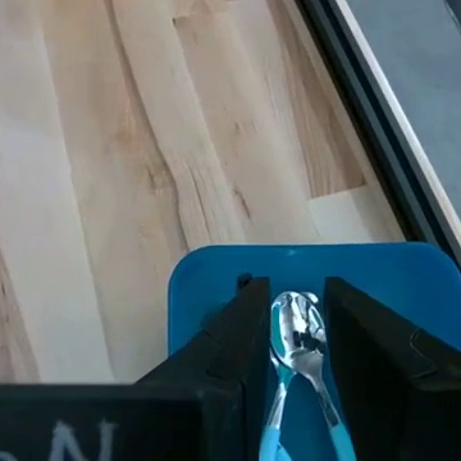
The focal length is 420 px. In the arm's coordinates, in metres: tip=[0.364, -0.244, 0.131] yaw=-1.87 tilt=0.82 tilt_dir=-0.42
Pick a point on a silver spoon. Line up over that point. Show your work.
Silver spoon: at (299, 339)
Going straight down, the gripper lands at: (256, 365)
Gap right in the image ≈ 0.019 m
Gap up in the image ≈ 0.010 m
Image right, in the arm's axes = (cos(yaw), sin(yaw)) = (cos(-1.87), sin(-1.87)) = (-0.295, -0.956)
Image up, in the arm's axes = (-sin(yaw), cos(yaw)) = (0.956, -0.295)
Move = gap right * image right + gap up * image up = 0.019 * (-0.295, -0.956) + 0.010 * (0.956, -0.295) = (0.004, -0.021) m
New position = tip + move = (0.364, -0.244) + (0.004, -0.021) = (0.368, -0.265) m
Length of the move = sqrt(0.004^2 + (-0.021)^2) = 0.021 m
Lined up to begin with (within 0.02 m)? 0.021 >= 0.02, so no
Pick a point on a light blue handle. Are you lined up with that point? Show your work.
Light blue handle: at (338, 439)
Going straight down, the gripper lands at: (256, 365)
Gap right in the image ≈ 0.041 m
Gap up in the image ≈ -0.035 m
Image right, in the arm's axes = (cos(yaw), sin(yaw)) = (cos(-1.87), sin(-1.87)) = (-0.295, -0.956)
Image up, in the arm's axes = (-sin(yaw), cos(yaw)) = (0.956, -0.295)
Move = gap right * image right + gap up * image up = 0.041 * (-0.295, -0.956) + (-0.035) * (0.956, -0.295) = (-0.046, -0.029) m
New position = tip + move = (0.364, -0.244) + (-0.046, -0.029) = (0.318, -0.273) m
Length of the move = sqrt((-0.046)^2 + (-0.029)^2) = 0.054 m
Lined up (within 0.02 m)? 0.054 >= 0.02, so no
